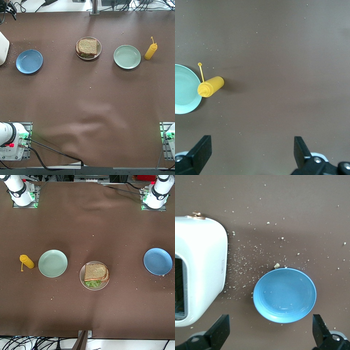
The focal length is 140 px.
What's the fingertip-to-target distance if the target is the blue plate at (284, 295)? No need to be exact.
298 millimeters.
